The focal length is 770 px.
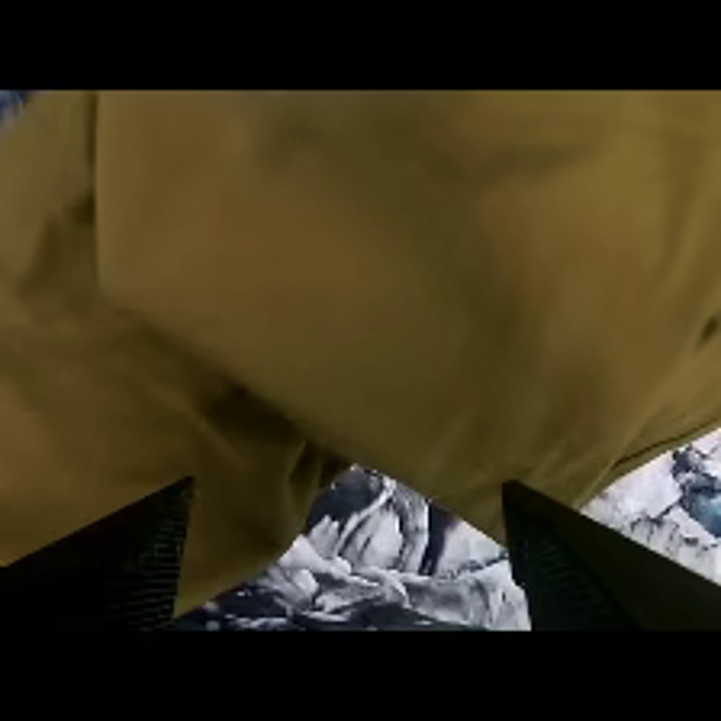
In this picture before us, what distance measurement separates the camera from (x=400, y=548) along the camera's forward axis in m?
0.332

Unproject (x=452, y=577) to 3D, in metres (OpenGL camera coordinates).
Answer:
(0.051, -0.090, -0.342)

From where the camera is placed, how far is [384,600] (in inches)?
13.07

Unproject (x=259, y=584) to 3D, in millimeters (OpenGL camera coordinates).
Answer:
(-32, -87, -319)

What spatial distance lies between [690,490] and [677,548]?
27 millimetres

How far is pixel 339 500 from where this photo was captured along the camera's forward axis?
1.052ft

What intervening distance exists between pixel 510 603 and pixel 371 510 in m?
0.080

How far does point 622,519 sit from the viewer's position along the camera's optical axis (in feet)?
1.122

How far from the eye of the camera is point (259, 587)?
320 mm

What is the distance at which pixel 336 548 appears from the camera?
0.325 meters

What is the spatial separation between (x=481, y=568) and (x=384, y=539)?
0.047 meters

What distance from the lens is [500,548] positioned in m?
0.339

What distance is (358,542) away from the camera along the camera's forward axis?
326 millimetres

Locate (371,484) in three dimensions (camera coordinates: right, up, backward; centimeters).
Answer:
(1.4, -4.6, -32.0)

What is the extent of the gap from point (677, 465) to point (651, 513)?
0.96 inches

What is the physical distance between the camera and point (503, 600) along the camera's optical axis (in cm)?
34.8
